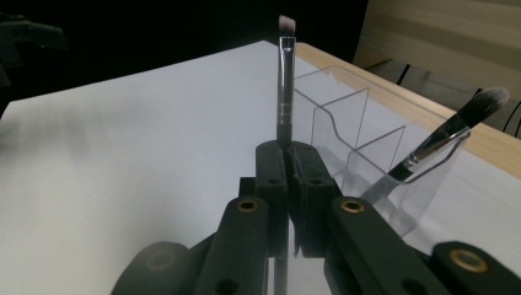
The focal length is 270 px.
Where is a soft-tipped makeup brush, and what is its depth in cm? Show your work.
Position in the image: (489, 101)
Edges: (428, 136), (440, 152)
Size in the image = sqrt((440 - 428)**2 + (152 - 136)**2) = 20 px
Physical size ~ 1.2 cm
Distance from the camera = focal length * physical size / size in the image = 270 * 1.2 / 20 = 16.2 cm
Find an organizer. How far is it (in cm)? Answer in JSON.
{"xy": [370, 127], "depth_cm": 24.0}
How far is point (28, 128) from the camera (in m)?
0.38
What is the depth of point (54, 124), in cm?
38.7
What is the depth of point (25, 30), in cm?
30.3
